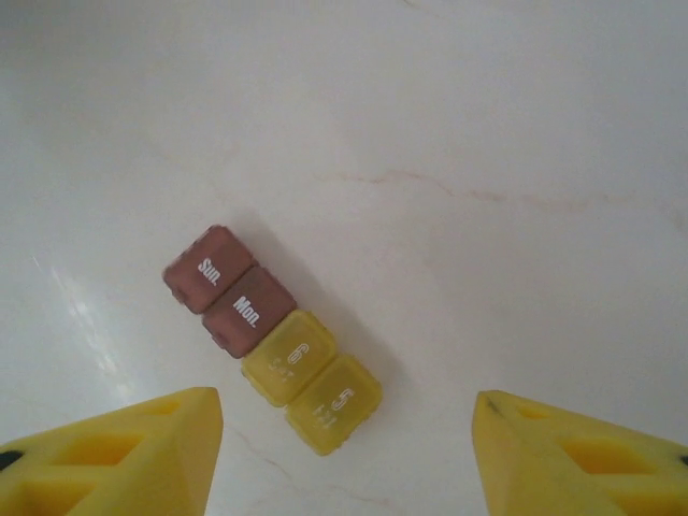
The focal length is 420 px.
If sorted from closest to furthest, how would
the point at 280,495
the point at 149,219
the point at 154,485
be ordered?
the point at 154,485
the point at 280,495
the point at 149,219

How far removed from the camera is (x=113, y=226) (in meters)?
0.23

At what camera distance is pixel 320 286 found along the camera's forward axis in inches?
8.68

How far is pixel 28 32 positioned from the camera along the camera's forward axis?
0.24 metres

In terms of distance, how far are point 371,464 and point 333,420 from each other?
1.58 inches

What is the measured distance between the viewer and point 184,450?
0.244ft

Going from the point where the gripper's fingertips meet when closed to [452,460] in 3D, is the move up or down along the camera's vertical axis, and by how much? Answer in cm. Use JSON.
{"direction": "down", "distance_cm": 6.6}

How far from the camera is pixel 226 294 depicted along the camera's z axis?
0.20 metres

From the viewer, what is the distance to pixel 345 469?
0.680ft

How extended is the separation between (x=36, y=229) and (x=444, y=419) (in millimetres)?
240

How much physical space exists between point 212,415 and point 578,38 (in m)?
0.27

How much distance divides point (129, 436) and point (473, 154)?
0.685 ft

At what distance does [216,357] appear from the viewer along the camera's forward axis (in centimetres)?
21.6

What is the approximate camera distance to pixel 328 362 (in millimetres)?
192

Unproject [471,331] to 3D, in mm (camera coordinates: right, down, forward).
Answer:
(66, 38, 215)

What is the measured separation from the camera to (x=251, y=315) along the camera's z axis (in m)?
0.20

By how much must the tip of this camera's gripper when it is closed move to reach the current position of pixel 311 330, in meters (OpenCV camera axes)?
(-0.015, -0.001, 0.099)

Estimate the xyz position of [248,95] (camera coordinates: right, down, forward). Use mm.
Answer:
(-52, -91, 236)

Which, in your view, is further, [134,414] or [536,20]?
[536,20]

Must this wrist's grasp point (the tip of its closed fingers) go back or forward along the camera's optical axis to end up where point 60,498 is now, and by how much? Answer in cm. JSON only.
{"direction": "back", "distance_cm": 3.5}

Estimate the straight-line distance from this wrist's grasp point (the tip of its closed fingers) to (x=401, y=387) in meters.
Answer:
0.13

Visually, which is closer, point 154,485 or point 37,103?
point 154,485

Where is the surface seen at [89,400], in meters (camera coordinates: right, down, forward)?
(-0.129, 0.073, 0.215)

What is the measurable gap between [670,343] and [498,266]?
94mm

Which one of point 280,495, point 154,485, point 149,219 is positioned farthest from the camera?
point 149,219

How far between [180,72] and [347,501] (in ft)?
0.81
